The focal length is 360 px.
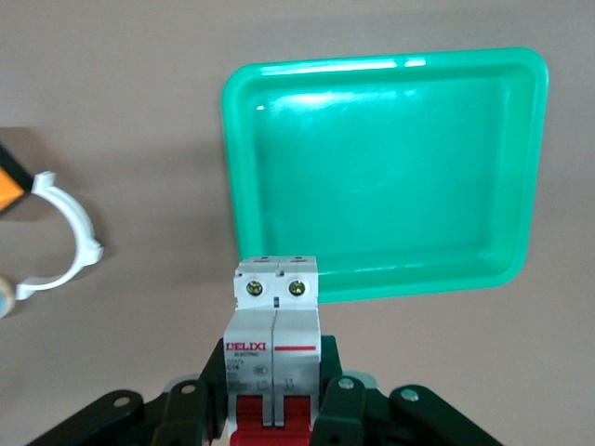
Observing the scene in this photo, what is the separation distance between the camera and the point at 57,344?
44.7 cm

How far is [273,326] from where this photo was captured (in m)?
0.137

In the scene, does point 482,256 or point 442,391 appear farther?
point 442,391

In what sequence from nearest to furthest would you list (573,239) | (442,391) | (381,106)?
(381,106) → (573,239) → (442,391)

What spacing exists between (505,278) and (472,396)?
0.205m

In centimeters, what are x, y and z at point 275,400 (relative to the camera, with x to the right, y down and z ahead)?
(-0.9, 6.5, 13.3)

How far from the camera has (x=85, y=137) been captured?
378 millimetres

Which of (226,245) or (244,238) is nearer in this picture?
(244,238)

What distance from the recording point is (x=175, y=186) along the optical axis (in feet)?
1.311

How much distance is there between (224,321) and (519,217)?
374mm

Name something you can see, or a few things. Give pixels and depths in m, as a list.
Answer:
- breaker (276,334): 0.132 m
- green tray (390,187): 0.416 m

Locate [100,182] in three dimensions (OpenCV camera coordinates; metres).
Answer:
(-0.218, -0.046, 0.392)

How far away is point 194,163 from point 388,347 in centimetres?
34.1

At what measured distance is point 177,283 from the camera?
1.423ft

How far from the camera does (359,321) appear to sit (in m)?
0.466

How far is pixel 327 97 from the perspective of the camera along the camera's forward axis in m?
0.382

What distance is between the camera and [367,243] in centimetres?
43.4

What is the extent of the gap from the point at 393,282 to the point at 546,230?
0.207 meters
